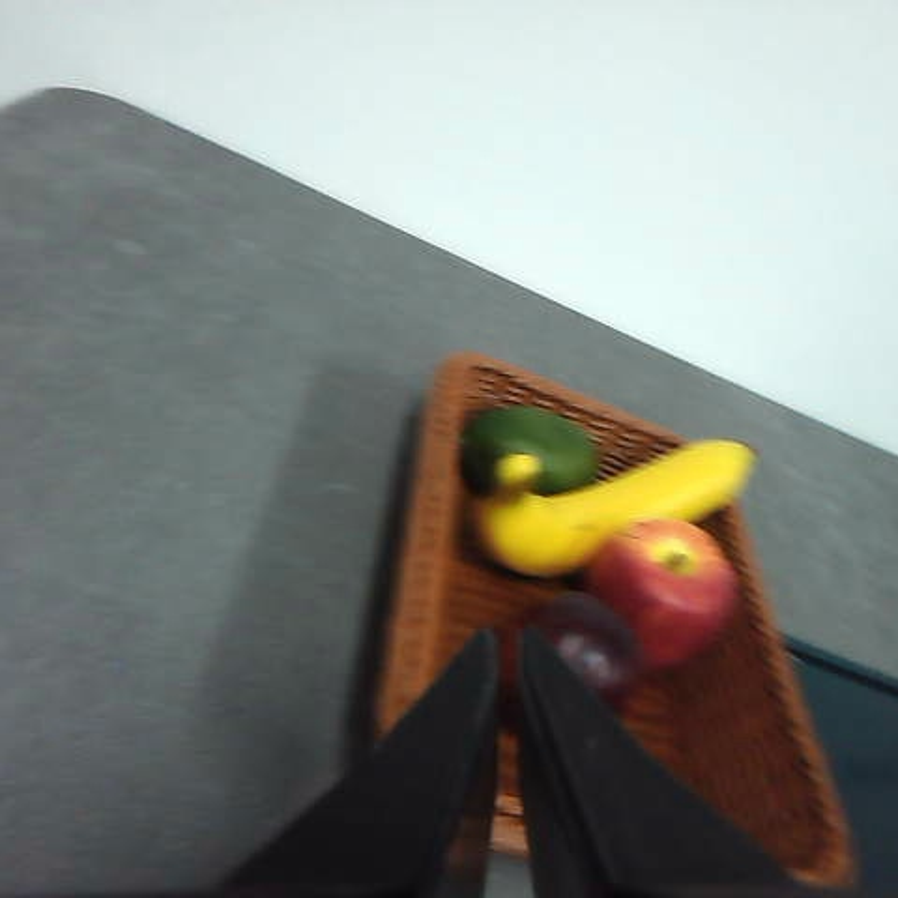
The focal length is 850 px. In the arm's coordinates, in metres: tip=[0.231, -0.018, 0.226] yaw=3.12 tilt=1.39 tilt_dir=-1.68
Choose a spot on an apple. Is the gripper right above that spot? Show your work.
Apple: at (666, 586)
Going straight down, the gripper lands: below the picture
Gap right in the picture ≈ 0.136 m
Gap up in the picture ≈ 0.211 m
Picture right, in the arm's axes = (cos(yaw), sin(yaw)) = (cos(3.12), sin(3.12)) = (-1.000, 0.022)
Picture up, in the arm's axes = (-sin(yaw), cos(yaw)) = (-0.022, -1.000)
Move = gap right * picture right + gap up * picture up = 0.136 * (-1.000, 0.022) + 0.211 * (-0.022, -1.000) = (-0.141, -0.208) m
New position = tip + move = (0.231, -0.018) + (-0.141, -0.208) = (0.090, -0.226) m
Length of the move = sqrt((-0.141)^2 + (-0.208)^2) = 0.251 m
Lined up (within 0.02 m)? 0.251 >= 0.02, so no
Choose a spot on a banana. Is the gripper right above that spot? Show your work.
Banana: at (616, 507)
Going straight down, the gripper lands: below the picture
Gap right in the picture ≈ 0.122 m
Gap up in the picture ≈ 0.275 m
Picture right, in the arm's axes = (cos(yaw), sin(yaw)) = (cos(3.12), sin(3.12)) = (-1.000, 0.022)
Picture up, in the arm's axes = (-sin(yaw), cos(yaw)) = (-0.022, -1.000)
Move = gap right * picture right + gap up * picture up = 0.122 * (-1.000, 0.022) + 0.275 * (-0.022, -1.000) = (-0.128, -0.272) m
New position = tip + move = (0.231, -0.018) + (-0.128, -0.272) = (0.103, -0.290) m
Length of the move = sqrt((-0.128)^2 + (-0.272)^2) = 0.301 m
Lined up (within 0.02 m)? 0.301 >= 0.02, so no
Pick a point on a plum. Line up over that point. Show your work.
Plum: at (592, 642)
Going straight down, the gripper lands: below the picture
Gap right in the picture ≈ 0.096 m
Gap up in the picture ≈ 0.163 m
Picture right, in the arm's axes = (cos(yaw), sin(yaw)) = (cos(3.12), sin(3.12)) = (-1.000, 0.022)
Picture up, in the arm's axes = (-sin(yaw), cos(yaw)) = (-0.022, -1.000)
Move = gap right * picture right + gap up * picture up = 0.096 * (-1.000, 0.022) + 0.163 * (-0.022, -1.000) = (-0.100, -0.161) m
New position = tip + move = (0.231, -0.018) + (-0.100, -0.161) = (0.131, -0.179) m
Length of the move = sqrt((-0.100)^2 + (-0.161)^2) = 0.190 m
Lined up to begin with (within 0.02 m)? 0.190 >= 0.02, so no
